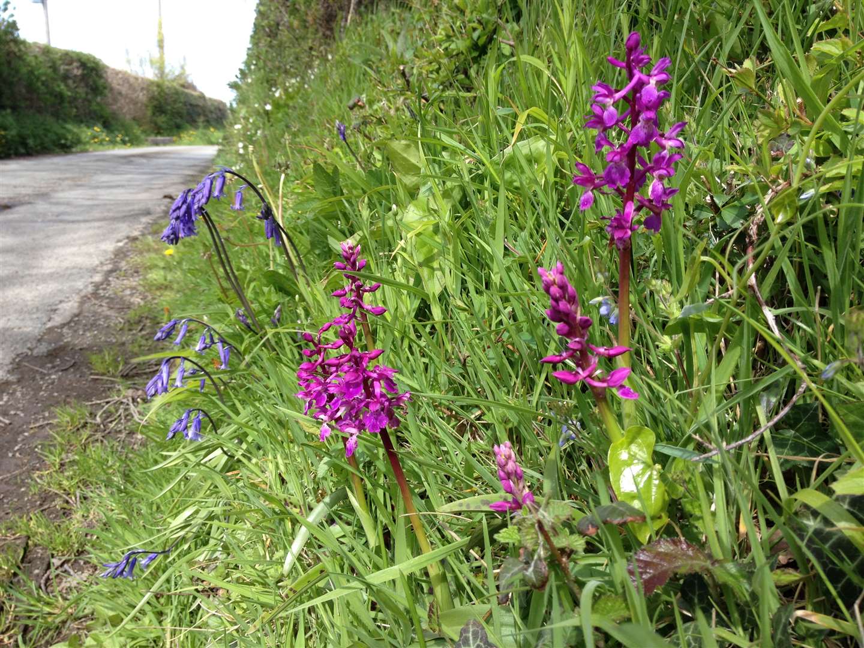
| far object the purple flower bud cluster at x=349, y=371 vs the leaf with purple tinge at x=666, y=561 | The purple flower bud cluster. |
| the purple orchid flower spike at x=632, y=146 distance from lens | 315 millimetres. |
| the orchid stem at x=418, y=526 depth estimate | 374 millimetres. |
| breadth of the purple flower bud cluster at x=349, y=371 | 47 millimetres. |
| approx. length of the purple orchid flower spike at x=632, y=146 | 88 millimetres. |
| the purple flower bud cluster at x=349, y=371 tip-to-tip length | 103 millimetres. |
